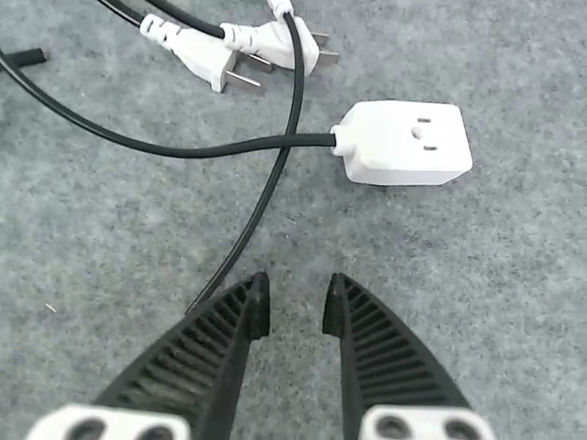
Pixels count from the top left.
<question>How far back from the lens is the spot at pixel x=490, y=374? Round it.</question>
<answer>Approx. 17cm.</answer>
<question>How much further from the lens than the spot at pixel x=140, y=330 is the spot at pixel x=407, y=310? Round it.</question>
<answer>Approx. 2cm.</answer>
<question>Checking: how far is the spot at pixel x=101, y=115 from my camera right now? Round it.</question>
<answer>Approx. 16cm.</answer>
<question>Range to the spot at pixel x=246, y=119? Round it.</question>
<answer>Approx. 17cm.</answer>
<question>Find the distance between the spot at pixel x=201, y=200 and the camera. Round it.</question>
<answer>Approx. 16cm.</answer>
<question>distance the spot at pixel x=246, y=119 and the spot at pixel x=101, y=115
Round it.</question>
<answer>Approx. 6cm.</answer>
<question>Distance of the spot at pixel x=96, y=183 from the lens? Round it.</question>
<answer>Approx. 15cm.</answer>
